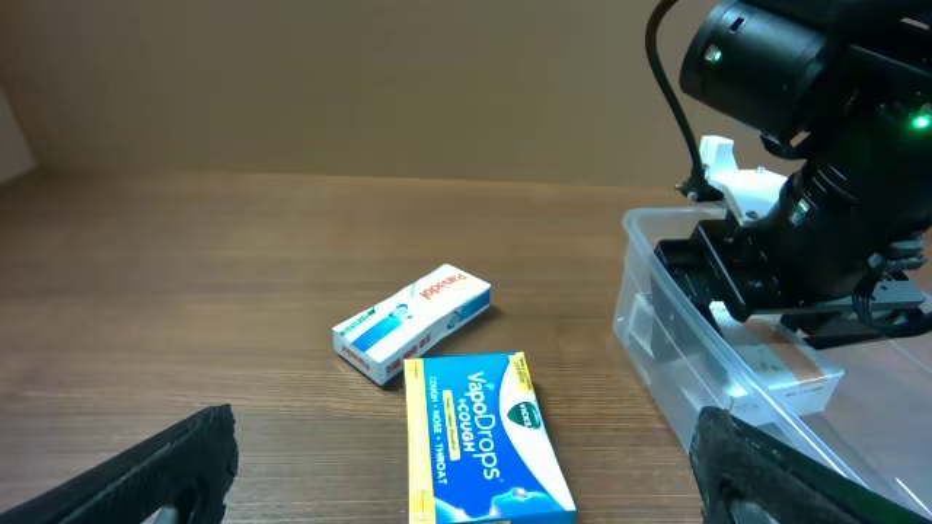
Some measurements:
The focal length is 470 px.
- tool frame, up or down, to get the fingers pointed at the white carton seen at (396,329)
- It's down.
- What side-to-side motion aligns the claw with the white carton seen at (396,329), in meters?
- That's 0.048 m left.
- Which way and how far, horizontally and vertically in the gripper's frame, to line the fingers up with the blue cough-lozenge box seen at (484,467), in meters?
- Move 0.010 m right and 0.128 m down.
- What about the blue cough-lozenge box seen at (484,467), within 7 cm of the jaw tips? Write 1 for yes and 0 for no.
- 0
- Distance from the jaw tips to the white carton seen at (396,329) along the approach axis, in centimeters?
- 20.4 cm from the fingertips.
